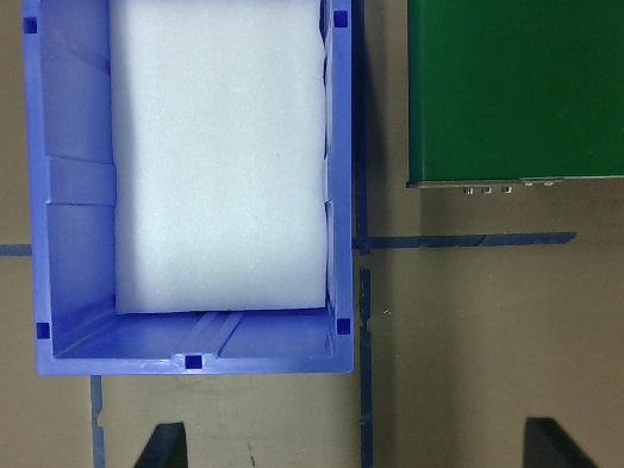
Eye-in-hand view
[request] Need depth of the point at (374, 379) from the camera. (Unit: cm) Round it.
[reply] Roughly 49 cm from the viewpoint.
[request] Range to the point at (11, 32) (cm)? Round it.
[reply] Around 47 cm.
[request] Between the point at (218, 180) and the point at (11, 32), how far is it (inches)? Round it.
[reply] It comes to 9 in.
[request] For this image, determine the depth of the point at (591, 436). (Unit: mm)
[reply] It's 488 mm away.
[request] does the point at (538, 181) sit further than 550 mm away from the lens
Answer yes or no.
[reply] No
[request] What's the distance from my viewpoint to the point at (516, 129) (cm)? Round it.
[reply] It's roughly 40 cm from the lens.
